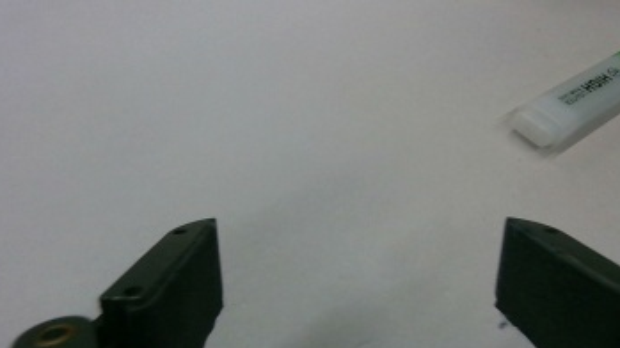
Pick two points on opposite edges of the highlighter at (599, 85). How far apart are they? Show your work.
Physical size ≈ 2.9 cm
Edges: (590, 68), (616, 115)
Apparent size = √((616 - 590)² + (115 - 68)²) = 54 px
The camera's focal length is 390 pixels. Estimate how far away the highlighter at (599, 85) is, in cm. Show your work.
Distance from the camera = focal length × physical size / apparent size = 390 × 2.9 / 54 = 20.9 cm
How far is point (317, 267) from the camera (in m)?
0.152
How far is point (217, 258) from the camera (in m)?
0.092
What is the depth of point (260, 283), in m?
0.148
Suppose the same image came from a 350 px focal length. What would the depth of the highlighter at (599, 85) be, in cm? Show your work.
Distance from the camera = focal length × physical size / apparent size = 350 × 2.9 / 54 = 18.8 cm
